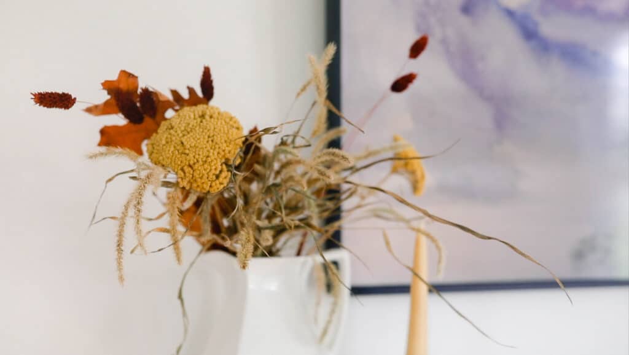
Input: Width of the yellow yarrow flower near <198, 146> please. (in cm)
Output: 9 cm wide.
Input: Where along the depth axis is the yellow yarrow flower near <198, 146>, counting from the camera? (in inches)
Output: 23 in.
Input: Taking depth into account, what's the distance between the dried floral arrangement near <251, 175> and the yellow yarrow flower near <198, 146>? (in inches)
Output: It comes to 5 in.
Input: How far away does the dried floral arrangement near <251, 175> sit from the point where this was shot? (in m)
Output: It's 0.68 m away.
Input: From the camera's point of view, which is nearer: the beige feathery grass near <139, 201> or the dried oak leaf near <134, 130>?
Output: Looks like the beige feathery grass.
